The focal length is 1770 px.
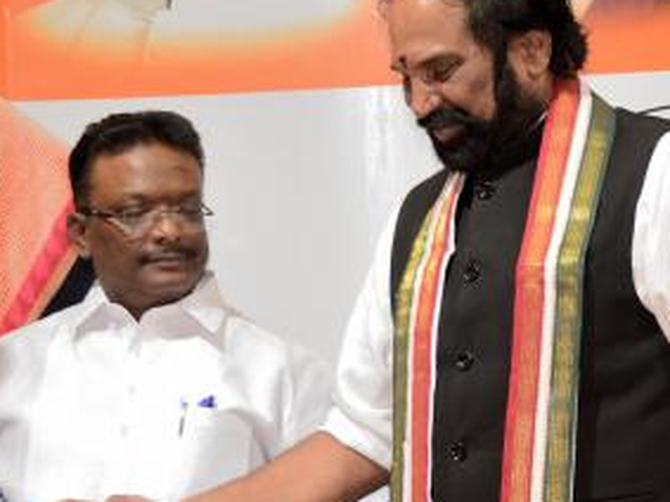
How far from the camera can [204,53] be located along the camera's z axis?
4.02 meters

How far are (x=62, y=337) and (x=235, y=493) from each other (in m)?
0.74

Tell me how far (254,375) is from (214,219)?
0.59 metres

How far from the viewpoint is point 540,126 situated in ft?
8.72

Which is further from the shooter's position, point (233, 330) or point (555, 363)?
point (233, 330)

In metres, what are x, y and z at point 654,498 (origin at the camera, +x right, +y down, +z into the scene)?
(0.44, 0.34, 2.43)

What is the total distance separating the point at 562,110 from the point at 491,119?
0.11m

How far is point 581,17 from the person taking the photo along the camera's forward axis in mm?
3920

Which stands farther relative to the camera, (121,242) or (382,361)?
(121,242)

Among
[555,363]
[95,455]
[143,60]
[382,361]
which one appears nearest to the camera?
[555,363]

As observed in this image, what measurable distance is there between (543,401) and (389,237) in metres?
0.53

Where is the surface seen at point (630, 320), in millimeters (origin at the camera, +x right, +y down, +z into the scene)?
(417, 98, 2484)

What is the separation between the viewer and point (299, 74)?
400 cm

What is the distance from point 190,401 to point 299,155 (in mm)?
771

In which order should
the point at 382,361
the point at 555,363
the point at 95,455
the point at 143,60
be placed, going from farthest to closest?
the point at 143,60 > the point at 95,455 > the point at 382,361 > the point at 555,363

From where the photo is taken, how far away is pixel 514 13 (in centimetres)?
262

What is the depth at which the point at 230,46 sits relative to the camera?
402 centimetres

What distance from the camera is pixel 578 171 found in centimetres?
254

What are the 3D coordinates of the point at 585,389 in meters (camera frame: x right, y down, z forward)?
(0.35, 0.19, 2.47)

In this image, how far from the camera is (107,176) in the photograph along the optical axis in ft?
11.8

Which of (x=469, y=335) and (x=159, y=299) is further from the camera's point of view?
(x=159, y=299)

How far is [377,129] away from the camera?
13.1ft

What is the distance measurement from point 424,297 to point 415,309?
0.07 feet
